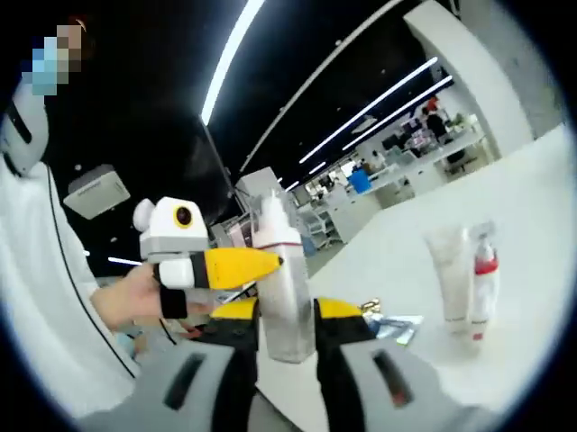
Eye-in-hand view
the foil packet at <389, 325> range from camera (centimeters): 28.6
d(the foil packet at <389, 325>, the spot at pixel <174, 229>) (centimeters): 39.7
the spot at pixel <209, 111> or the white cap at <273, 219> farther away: spot at pixel <209, 111>
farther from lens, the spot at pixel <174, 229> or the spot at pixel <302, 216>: spot at pixel <302, 216>
